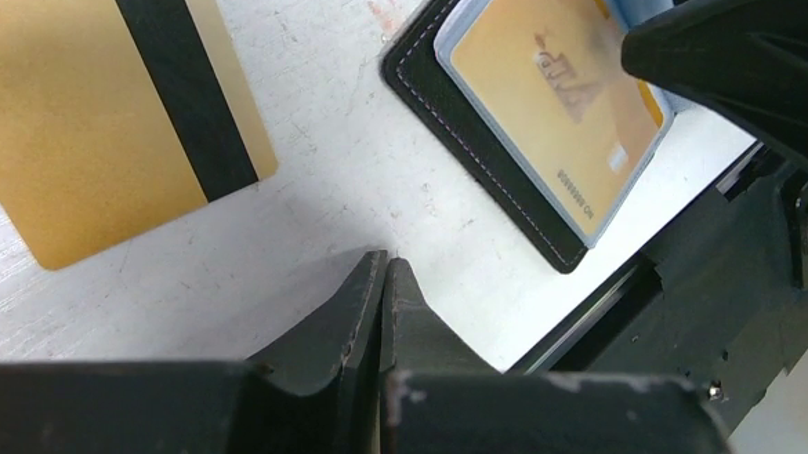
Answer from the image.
How far ahead of the fingertips, along the approach axis, is the card holder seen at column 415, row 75 (cm)? Answer in JSON.
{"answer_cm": 3.7}
With respect to the gripper, is the gold credit card seen at column 113, row 117 located on the left or on the right? Answer in JSON.
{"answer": "left"}
Where is the card holder left-right relative to the gripper fingers, and how far (cm)? Answer in JSON. Use signs: + is left.
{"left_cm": -0.7}
Looking at this photo, what's the depth of the gold credit card seen at column 113, row 117 (cm)? Answer in JSON.
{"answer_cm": 11.1}
